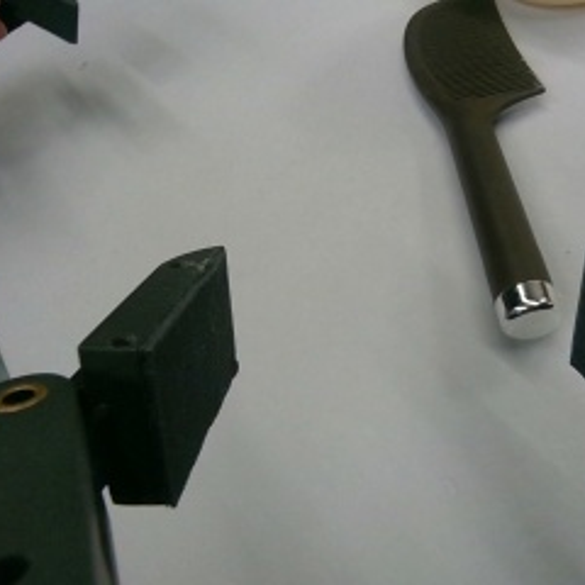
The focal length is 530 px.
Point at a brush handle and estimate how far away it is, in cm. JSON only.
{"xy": [513, 262], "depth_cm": 16.5}
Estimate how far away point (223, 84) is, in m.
0.317
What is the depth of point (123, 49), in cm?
38.6
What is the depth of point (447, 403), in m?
0.166
